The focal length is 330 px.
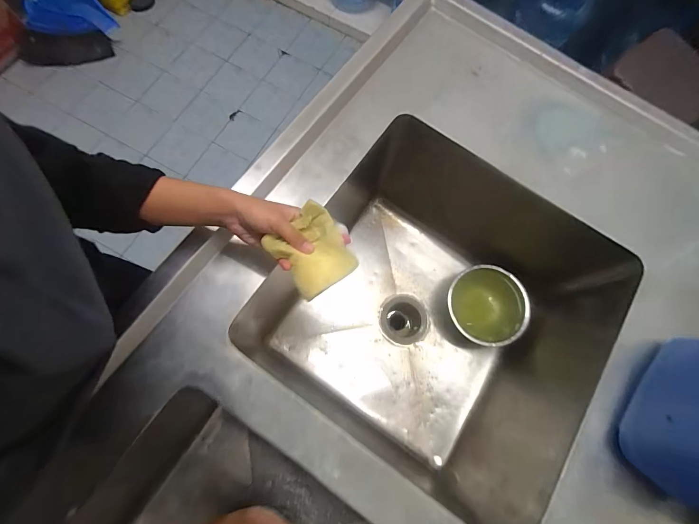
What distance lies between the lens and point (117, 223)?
370 mm

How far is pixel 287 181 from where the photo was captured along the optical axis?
1.599 feet

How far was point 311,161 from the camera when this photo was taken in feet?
1.656

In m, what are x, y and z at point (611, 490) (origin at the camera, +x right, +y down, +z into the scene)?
(0.326, 0.284, 0.409)

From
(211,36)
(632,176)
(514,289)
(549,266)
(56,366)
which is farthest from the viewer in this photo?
(211,36)

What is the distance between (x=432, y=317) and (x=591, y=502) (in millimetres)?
404

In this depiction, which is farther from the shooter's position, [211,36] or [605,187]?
[211,36]

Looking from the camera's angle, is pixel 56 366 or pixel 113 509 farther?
pixel 113 509

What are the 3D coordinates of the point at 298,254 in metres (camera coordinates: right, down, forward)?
(-0.056, -0.009, 0.367)

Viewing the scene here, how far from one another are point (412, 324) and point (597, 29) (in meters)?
1.473

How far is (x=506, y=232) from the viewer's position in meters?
0.685

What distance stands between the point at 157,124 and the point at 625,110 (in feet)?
5.213

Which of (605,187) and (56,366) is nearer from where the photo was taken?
(56,366)

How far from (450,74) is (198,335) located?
568 millimetres

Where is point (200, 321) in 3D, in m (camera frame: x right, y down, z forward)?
(-0.192, 0.076, 0.424)

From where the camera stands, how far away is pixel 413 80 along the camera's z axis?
55.8 centimetres

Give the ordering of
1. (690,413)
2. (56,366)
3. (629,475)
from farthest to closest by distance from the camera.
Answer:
(629,475) > (690,413) > (56,366)

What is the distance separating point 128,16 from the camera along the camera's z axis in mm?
1563

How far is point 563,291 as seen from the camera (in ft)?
2.127

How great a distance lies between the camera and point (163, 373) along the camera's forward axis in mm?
406

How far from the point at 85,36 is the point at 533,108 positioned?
1991 millimetres

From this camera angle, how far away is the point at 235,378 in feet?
1.367

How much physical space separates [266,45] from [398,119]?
5.077 ft
